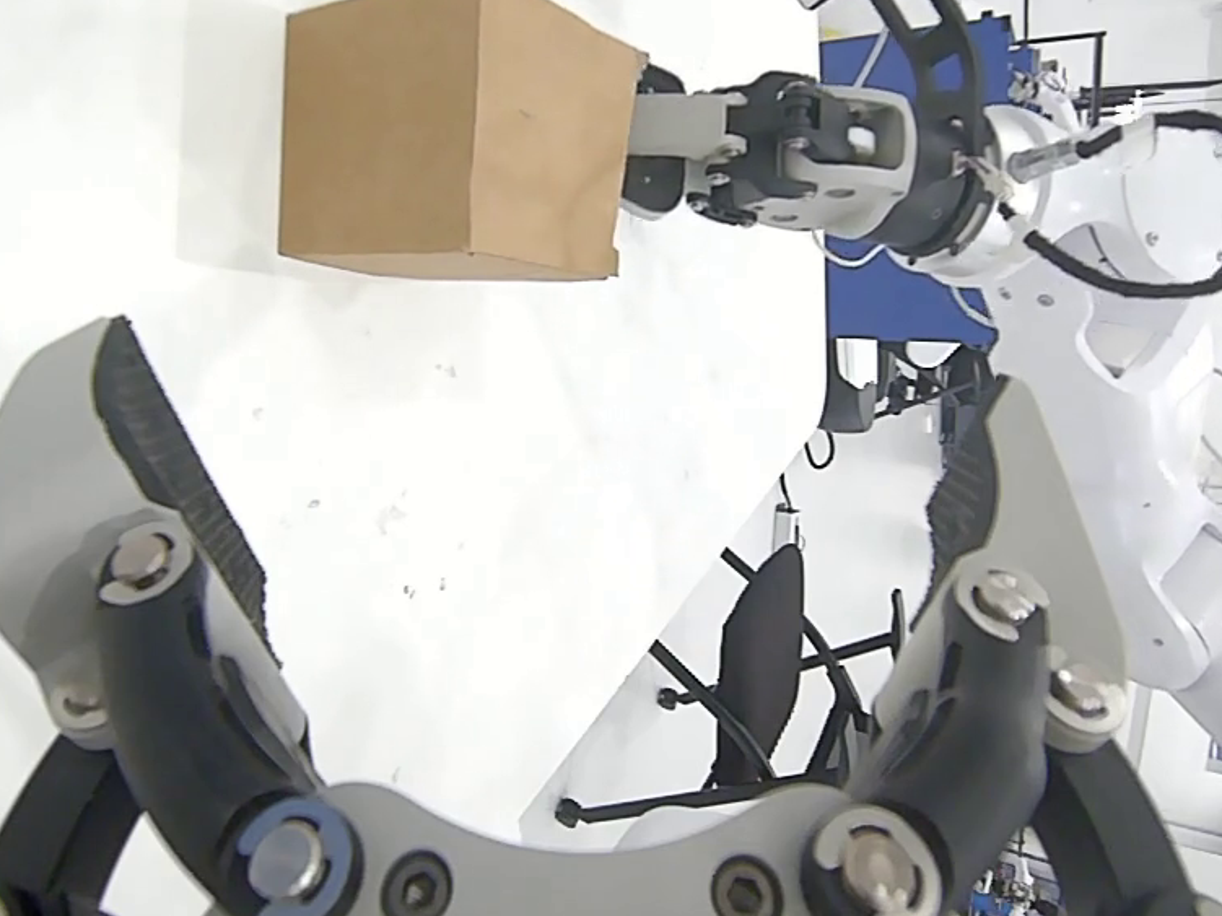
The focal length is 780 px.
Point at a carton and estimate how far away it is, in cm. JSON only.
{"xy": [453, 137], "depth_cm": 21.7}
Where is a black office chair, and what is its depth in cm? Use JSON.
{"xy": [772, 661], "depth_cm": 161.5}
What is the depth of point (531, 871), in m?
0.060
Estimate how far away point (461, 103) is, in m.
0.216
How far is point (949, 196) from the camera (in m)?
0.314
